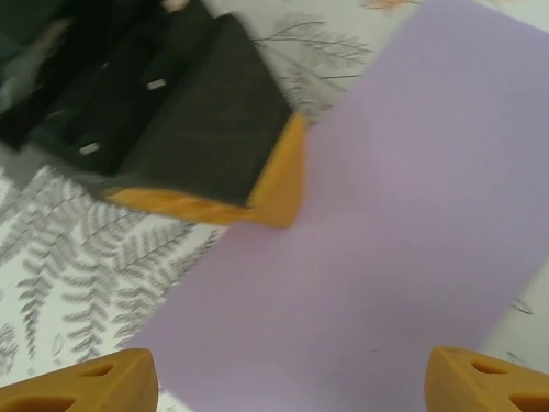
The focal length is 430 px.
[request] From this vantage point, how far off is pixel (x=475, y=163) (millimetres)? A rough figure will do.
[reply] 169 mm.
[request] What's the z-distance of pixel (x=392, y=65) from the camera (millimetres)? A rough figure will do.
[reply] 189 mm.
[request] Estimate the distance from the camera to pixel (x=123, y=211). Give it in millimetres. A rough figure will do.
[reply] 200 mm.
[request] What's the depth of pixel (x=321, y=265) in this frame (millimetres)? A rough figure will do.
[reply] 172 mm.
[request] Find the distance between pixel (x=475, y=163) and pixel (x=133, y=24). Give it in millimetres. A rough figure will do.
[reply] 133 mm.
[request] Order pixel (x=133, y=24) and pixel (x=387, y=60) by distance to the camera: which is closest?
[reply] Pixel (x=133, y=24).
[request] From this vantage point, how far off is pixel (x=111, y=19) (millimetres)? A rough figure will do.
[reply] 93 mm.
